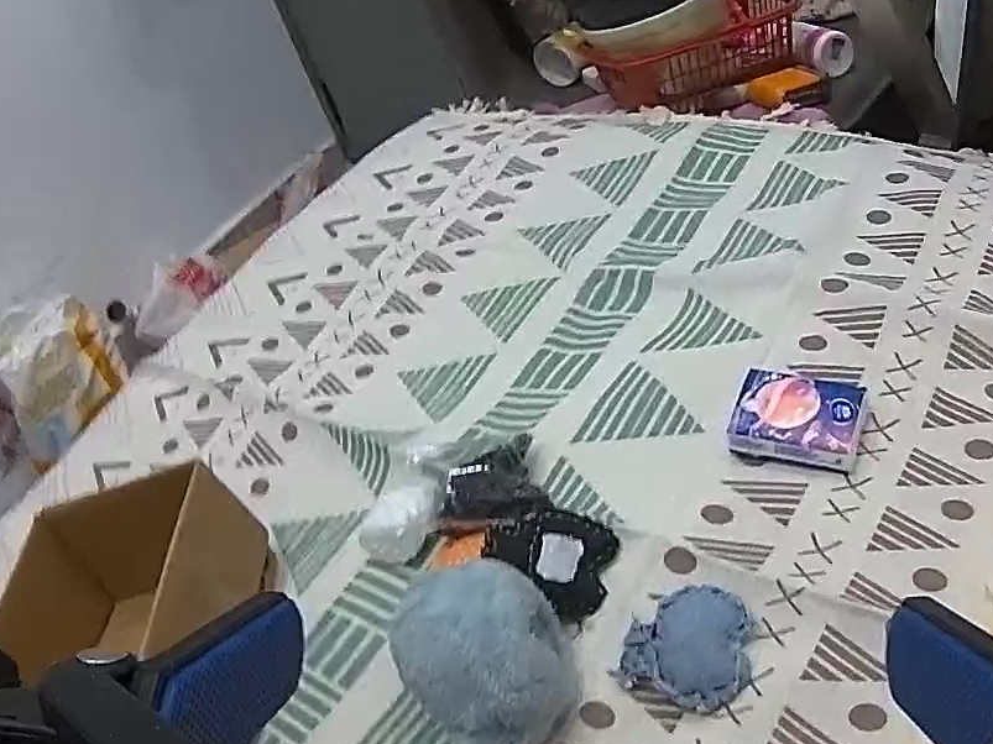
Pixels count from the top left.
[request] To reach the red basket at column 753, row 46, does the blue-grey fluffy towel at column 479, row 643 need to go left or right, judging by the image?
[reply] Right
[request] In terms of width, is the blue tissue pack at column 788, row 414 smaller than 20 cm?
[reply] Yes
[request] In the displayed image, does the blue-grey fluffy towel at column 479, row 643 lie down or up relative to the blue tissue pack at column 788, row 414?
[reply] Down
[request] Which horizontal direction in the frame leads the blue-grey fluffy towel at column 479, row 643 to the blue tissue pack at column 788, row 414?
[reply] Right
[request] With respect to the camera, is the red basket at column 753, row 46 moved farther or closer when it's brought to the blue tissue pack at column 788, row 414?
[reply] Closer
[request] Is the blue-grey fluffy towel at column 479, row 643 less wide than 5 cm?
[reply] No
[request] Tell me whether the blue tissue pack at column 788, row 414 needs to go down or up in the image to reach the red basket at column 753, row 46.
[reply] Up
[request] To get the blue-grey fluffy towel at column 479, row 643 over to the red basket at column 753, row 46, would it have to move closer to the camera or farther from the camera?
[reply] Farther
